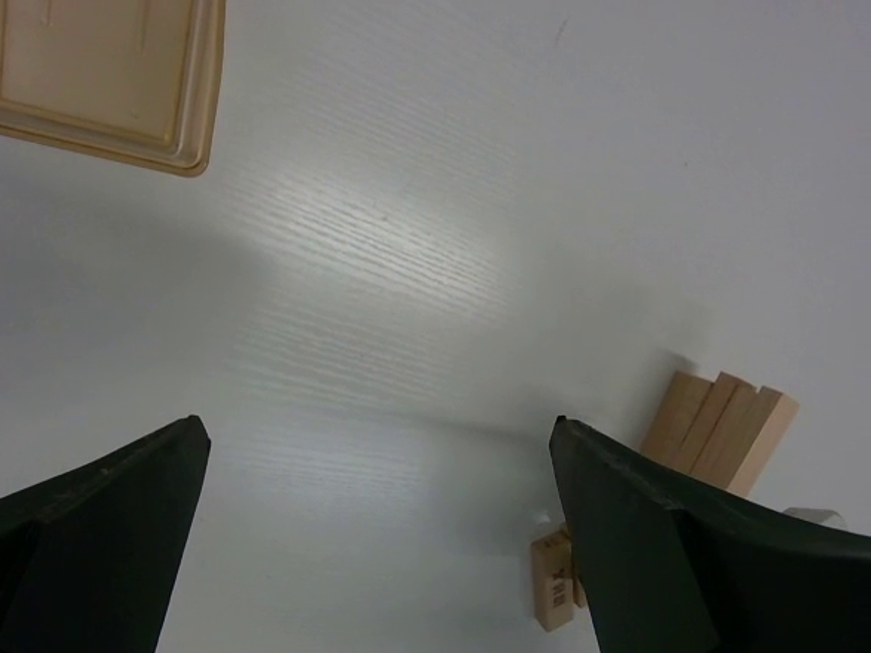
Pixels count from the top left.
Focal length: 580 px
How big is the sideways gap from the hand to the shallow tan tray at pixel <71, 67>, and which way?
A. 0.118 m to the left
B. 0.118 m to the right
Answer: A. 0.118 m to the left
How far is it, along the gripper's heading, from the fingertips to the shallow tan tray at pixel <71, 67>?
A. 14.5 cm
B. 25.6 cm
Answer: A. 14.5 cm
